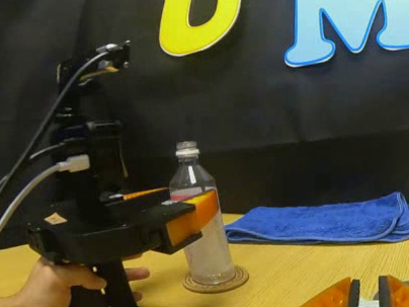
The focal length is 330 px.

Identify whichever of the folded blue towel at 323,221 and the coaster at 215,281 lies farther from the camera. the folded blue towel
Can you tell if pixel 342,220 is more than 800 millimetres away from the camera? no
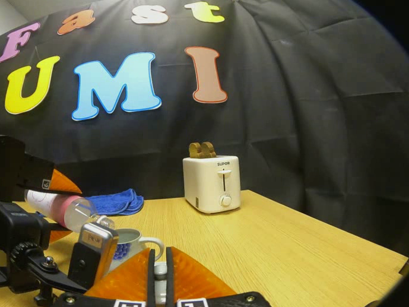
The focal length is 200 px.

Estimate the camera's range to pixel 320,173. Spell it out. six hundred twenty-six millimetres
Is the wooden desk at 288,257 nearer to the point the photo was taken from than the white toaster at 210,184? yes
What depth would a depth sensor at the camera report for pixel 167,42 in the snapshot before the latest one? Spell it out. eight hundred eighty-eight millimetres
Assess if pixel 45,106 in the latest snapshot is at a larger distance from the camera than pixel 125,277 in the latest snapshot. yes
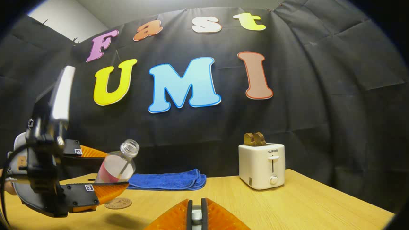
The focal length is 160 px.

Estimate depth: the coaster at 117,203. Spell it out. three hundred thirty-three millimetres
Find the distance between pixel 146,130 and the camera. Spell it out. seven hundred twenty-nine millimetres
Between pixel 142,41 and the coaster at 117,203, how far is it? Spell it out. one thousand one hundred four millimetres
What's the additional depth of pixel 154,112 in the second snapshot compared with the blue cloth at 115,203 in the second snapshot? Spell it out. one hundred eighty-three millimetres
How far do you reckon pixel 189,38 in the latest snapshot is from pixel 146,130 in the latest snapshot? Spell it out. seven hundred four millimetres
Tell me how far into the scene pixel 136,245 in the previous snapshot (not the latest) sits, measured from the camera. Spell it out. two hundred nine millimetres
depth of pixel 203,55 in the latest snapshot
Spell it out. eight hundred twenty millimetres
